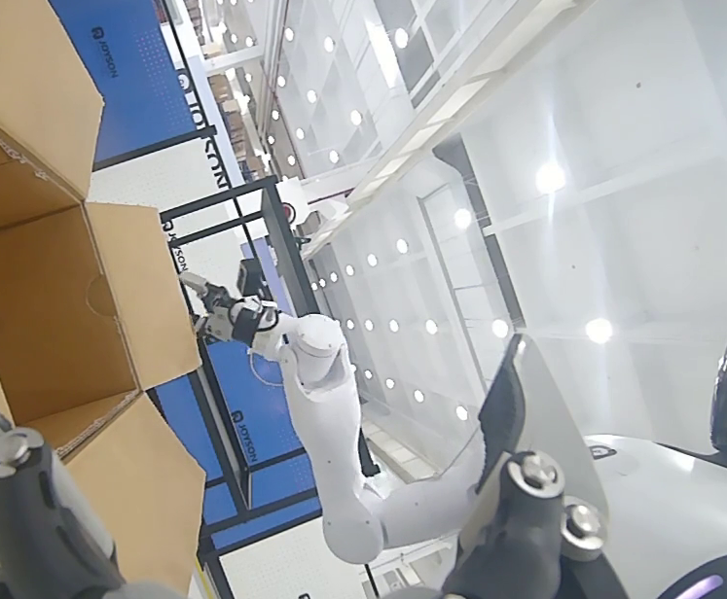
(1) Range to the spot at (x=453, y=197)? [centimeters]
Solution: 648.3 centimeters
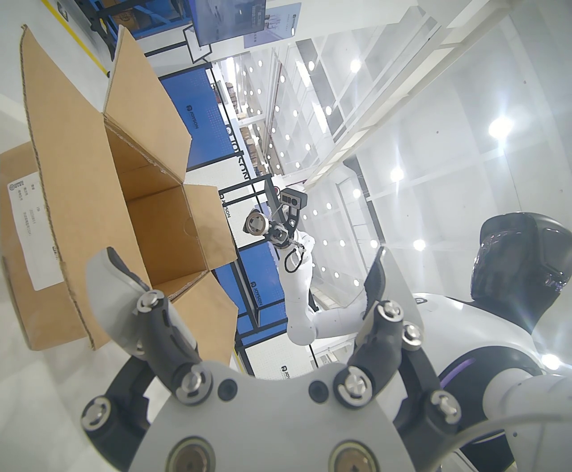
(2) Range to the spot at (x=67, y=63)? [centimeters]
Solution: 136.0 centimeters
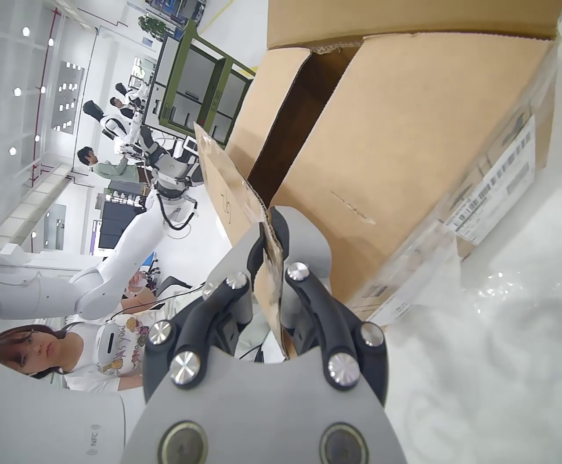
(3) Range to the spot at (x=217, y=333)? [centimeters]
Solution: 7.1 centimeters
